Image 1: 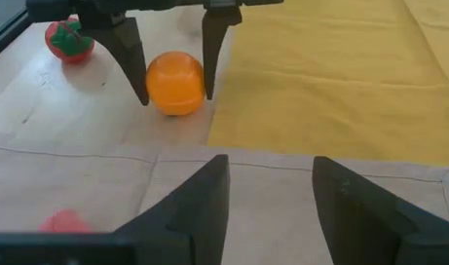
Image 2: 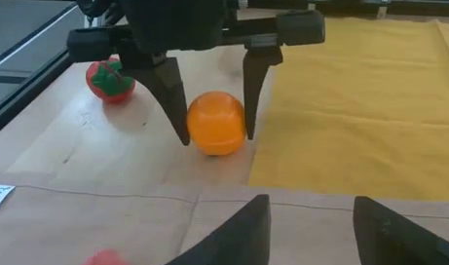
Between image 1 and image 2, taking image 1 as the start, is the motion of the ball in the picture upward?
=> No
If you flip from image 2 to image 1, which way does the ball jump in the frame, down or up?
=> Up
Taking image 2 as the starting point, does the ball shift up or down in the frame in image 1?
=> Up
